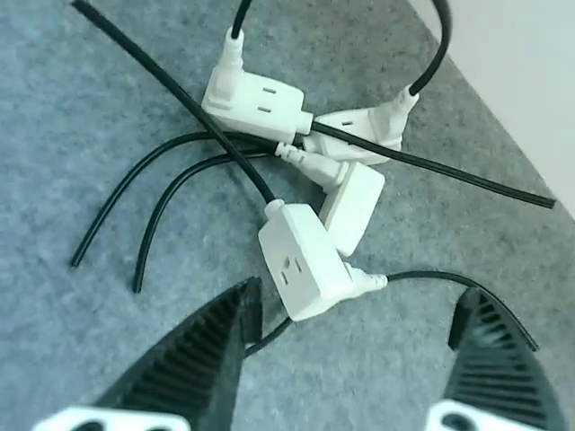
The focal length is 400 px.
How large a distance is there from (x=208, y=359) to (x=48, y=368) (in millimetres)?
121

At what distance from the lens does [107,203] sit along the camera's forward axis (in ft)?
0.629

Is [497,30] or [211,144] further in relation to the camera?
[497,30]

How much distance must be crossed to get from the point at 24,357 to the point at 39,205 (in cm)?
6.7

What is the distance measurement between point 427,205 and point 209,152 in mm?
138

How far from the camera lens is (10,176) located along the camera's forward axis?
0.187m

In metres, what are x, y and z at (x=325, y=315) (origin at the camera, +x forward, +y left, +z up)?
(0.217, -0.015, -0.054)

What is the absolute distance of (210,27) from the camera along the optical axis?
24.3 centimetres

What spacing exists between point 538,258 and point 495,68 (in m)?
0.135

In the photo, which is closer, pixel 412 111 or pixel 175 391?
pixel 175 391

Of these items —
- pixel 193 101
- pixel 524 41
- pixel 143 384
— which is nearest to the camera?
pixel 143 384

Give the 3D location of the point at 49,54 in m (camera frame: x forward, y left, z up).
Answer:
(0.208, 0.127, 0.083)

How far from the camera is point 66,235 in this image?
0.187m

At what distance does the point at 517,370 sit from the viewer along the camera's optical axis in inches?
3.44

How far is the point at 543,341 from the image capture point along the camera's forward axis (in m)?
0.260

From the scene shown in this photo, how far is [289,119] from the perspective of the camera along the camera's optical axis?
0.208 m

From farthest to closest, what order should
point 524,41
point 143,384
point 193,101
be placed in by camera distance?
point 524,41, point 193,101, point 143,384

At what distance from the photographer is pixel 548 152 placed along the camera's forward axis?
0.943 ft

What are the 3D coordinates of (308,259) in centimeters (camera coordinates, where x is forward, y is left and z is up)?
(16.9, -0.5, -1.8)

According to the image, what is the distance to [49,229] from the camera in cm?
18.6

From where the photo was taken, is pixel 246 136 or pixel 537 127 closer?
pixel 246 136

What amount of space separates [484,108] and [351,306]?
0.184m

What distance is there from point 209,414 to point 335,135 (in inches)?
6.54
